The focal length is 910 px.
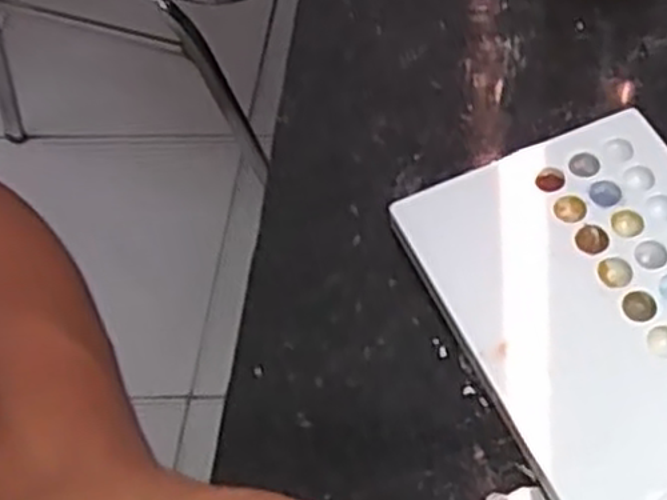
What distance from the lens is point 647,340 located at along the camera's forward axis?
0.254 meters

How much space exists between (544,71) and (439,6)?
53mm

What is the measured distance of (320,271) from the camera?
0.297 m

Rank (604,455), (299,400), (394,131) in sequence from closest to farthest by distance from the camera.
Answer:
(604,455), (299,400), (394,131)

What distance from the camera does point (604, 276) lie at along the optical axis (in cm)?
27.0

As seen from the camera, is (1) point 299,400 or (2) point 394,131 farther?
(2) point 394,131

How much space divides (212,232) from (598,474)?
1274 mm

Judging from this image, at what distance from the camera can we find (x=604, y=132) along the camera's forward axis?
29.8 cm

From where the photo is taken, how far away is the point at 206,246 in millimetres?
1494

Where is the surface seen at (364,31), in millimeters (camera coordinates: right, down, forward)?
(13, -83, 351)

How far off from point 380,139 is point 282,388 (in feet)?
0.319

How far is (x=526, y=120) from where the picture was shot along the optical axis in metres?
0.320

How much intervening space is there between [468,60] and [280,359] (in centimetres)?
13.6

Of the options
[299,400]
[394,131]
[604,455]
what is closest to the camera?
[604,455]

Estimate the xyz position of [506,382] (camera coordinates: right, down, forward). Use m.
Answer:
(0.049, 0.038, 0.256)

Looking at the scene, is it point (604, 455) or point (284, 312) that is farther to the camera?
point (284, 312)

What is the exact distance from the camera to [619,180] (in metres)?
0.287

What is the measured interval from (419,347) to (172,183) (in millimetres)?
1216

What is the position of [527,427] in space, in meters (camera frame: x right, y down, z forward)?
(0.053, 0.049, 0.246)

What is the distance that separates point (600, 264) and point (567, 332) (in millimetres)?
27

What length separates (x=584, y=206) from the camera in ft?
0.928

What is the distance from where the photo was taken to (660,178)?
0.933 ft
